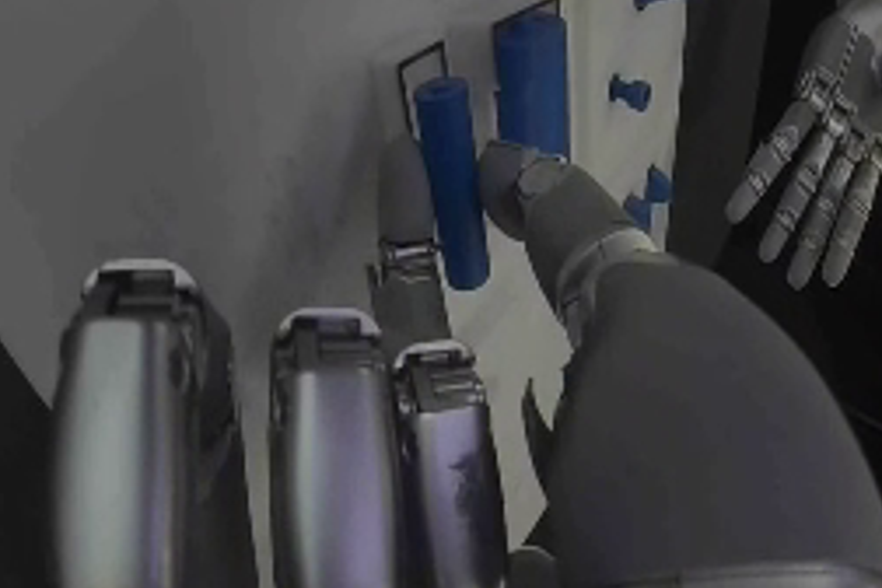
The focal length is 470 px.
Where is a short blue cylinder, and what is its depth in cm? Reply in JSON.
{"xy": [530, 54], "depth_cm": 15.3}
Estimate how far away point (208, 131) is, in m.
0.105
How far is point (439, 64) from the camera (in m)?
0.148
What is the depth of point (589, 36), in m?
0.223
